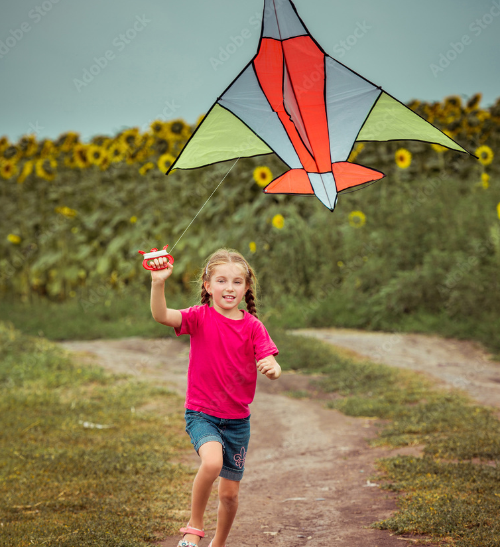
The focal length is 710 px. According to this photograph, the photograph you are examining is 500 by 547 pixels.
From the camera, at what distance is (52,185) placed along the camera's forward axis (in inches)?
511

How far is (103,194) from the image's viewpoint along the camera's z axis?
1260 cm

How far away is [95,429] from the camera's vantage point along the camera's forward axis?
575 cm

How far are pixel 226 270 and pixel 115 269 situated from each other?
9.36m

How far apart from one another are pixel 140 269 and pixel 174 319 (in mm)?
9198

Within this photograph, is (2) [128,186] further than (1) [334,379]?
Yes

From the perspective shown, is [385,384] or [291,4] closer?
[291,4]

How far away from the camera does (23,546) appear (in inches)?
132

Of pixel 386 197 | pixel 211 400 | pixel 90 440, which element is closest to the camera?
pixel 211 400

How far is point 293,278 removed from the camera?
415 inches

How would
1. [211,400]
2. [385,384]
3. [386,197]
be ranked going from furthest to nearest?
[386,197]
[385,384]
[211,400]

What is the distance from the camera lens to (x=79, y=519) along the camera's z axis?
3.78m

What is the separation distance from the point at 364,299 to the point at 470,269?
1485 mm

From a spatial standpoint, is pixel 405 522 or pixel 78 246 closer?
pixel 405 522

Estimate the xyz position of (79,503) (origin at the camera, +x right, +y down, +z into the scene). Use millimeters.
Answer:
(-973, 1310, 4039)

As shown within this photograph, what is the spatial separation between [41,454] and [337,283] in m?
6.20

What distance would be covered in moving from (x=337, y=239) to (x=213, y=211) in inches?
85.1

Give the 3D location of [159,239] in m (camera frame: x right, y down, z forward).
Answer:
(-1.53, -0.58, 11.94)

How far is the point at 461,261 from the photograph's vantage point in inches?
351

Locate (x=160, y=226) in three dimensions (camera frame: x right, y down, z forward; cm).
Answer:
(-148, -77, 1172)

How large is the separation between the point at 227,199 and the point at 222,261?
8.34m

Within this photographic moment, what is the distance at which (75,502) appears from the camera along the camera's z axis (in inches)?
160

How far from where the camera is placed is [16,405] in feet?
20.9
